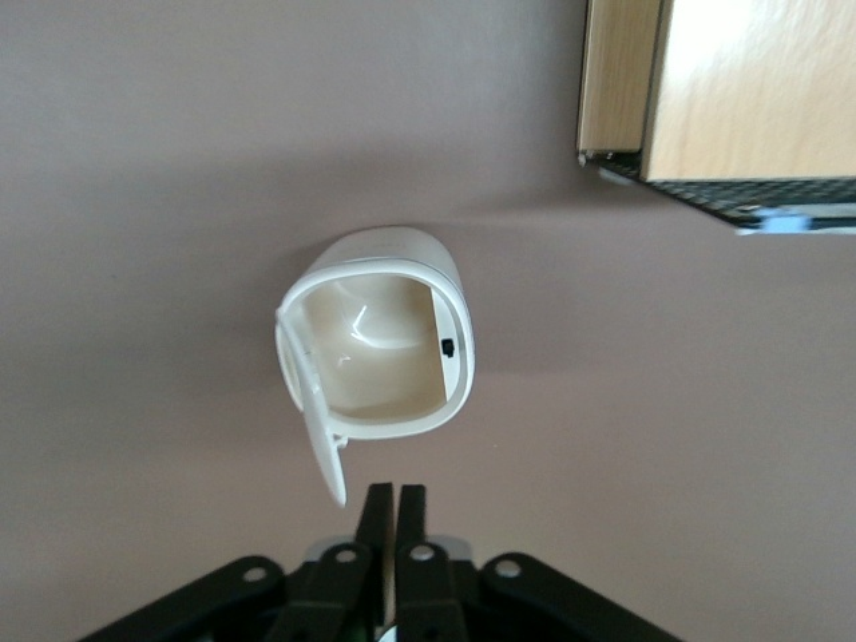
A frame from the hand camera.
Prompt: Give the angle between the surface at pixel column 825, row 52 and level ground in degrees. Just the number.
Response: 6

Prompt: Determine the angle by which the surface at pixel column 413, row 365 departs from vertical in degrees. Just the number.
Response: 4

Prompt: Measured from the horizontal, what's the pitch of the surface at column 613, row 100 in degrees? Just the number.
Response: 89

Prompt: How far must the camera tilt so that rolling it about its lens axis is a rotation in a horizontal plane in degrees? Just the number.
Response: 23

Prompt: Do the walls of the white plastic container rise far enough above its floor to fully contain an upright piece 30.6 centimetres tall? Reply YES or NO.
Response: NO

